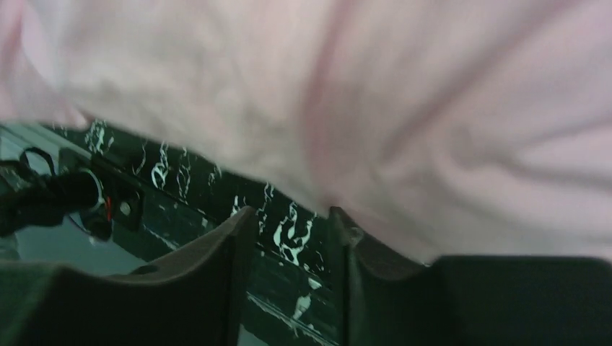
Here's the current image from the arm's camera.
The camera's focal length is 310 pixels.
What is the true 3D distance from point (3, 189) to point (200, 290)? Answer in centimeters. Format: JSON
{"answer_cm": 45.7}

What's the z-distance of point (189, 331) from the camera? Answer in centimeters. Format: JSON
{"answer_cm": 6.5}

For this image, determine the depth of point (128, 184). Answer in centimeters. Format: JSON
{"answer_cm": 46.1}

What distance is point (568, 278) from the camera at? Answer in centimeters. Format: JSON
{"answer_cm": 3.3}

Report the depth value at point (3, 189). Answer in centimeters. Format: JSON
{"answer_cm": 37.2}

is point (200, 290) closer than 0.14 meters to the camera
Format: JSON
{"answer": true}

